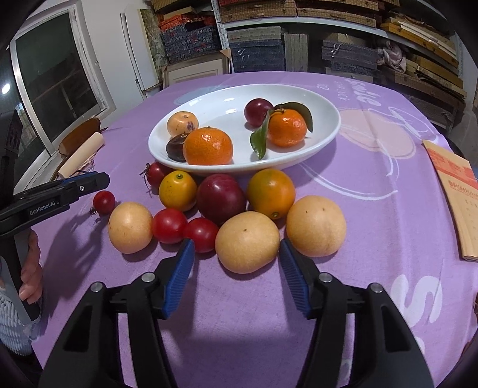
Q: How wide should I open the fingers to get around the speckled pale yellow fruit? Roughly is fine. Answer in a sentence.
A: The width across the speckled pale yellow fruit works out to 43 mm.
